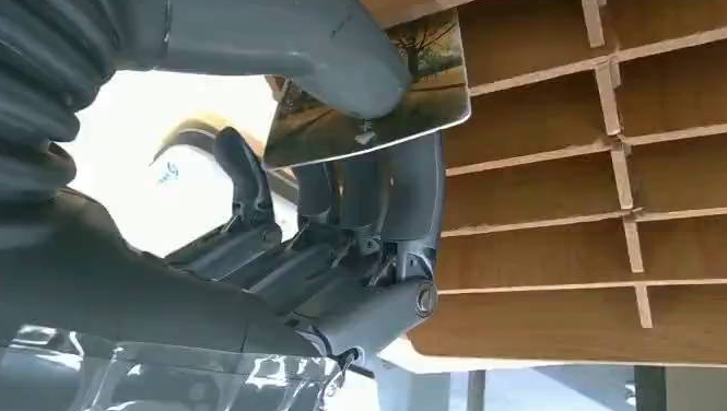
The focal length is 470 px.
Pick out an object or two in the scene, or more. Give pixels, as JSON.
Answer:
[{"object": "glossy picture card", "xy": [431, 66]}]

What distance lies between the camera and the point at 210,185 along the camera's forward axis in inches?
13.69

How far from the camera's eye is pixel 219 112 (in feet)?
1.049

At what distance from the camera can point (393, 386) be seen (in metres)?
1.576

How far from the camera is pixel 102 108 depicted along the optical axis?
1.095 ft

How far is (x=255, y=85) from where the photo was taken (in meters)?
0.297

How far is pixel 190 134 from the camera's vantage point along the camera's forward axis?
334 millimetres

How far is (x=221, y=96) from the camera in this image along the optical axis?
30.8cm

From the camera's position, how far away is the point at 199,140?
1.085ft
